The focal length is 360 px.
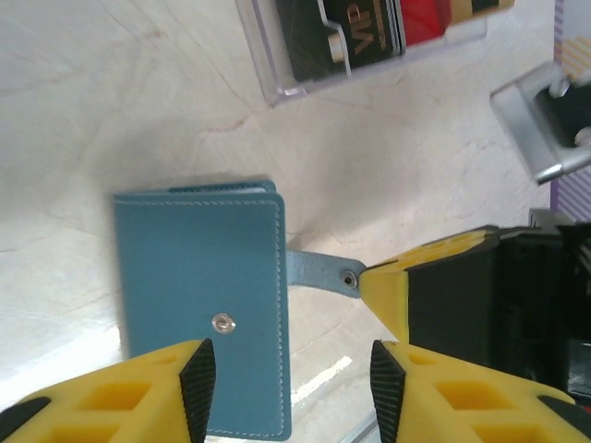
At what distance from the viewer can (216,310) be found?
0.481 feet

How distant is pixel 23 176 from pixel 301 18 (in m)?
0.143

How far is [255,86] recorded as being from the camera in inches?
7.48

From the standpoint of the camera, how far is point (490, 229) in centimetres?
17.2

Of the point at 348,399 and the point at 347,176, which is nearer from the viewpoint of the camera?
the point at 347,176

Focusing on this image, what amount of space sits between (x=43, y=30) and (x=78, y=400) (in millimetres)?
136

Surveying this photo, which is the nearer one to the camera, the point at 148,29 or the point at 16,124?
the point at 16,124

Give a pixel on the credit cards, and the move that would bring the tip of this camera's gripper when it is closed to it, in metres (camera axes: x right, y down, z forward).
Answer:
[370, 31], offset (0.037, -0.124, 0.075)

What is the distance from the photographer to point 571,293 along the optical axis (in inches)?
5.05

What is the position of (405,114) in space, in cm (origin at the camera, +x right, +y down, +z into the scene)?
(8.6, -8.1, 27.0)

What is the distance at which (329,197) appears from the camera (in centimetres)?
23.2

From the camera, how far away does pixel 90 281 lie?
0.153 m

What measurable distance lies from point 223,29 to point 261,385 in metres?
0.165

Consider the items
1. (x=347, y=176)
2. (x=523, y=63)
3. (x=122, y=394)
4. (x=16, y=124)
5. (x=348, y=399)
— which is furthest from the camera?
(x=523, y=63)

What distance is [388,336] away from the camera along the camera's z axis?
291mm

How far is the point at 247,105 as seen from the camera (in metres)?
0.189

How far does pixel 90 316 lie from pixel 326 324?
0.478 feet

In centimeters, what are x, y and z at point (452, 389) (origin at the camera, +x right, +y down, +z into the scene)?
(3.1, 3.2, 6.9)
